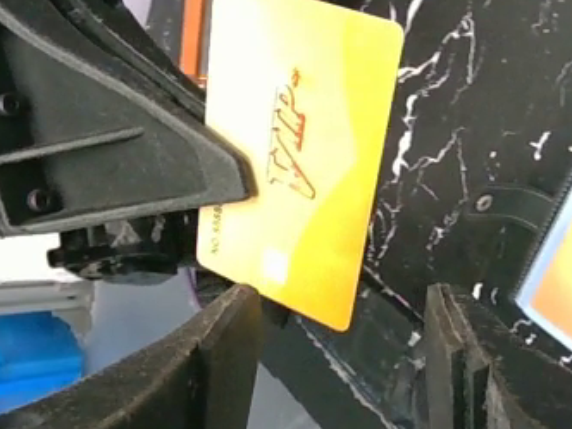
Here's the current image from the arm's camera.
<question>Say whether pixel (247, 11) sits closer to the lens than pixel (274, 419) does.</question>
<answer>Yes</answer>
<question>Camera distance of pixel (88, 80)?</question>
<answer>Looking through the camera, pixel (88, 80) is about 19.9 centimeters away.</answer>
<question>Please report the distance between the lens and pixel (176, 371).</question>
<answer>The depth of pixel (176, 371) is 9.5 centimeters.</answer>
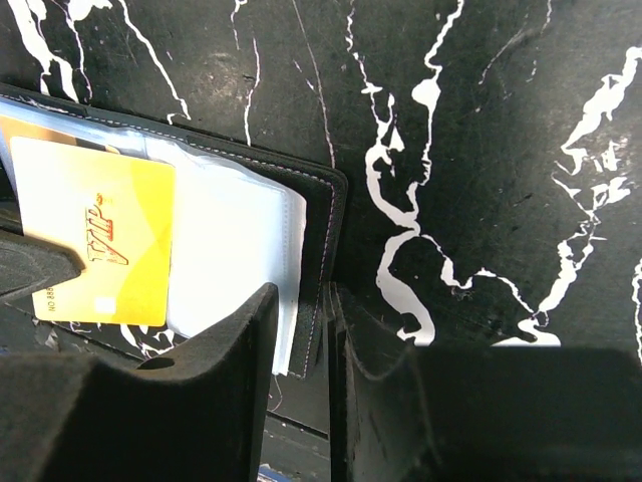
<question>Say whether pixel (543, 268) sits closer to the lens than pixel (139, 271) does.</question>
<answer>Yes</answer>
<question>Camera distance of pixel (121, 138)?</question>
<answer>Looking through the camera, pixel (121, 138) is about 14.3 centimeters away.</answer>
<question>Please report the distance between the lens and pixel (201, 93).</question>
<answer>The depth of pixel (201, 93) is 12.8 centimeters.</answer>
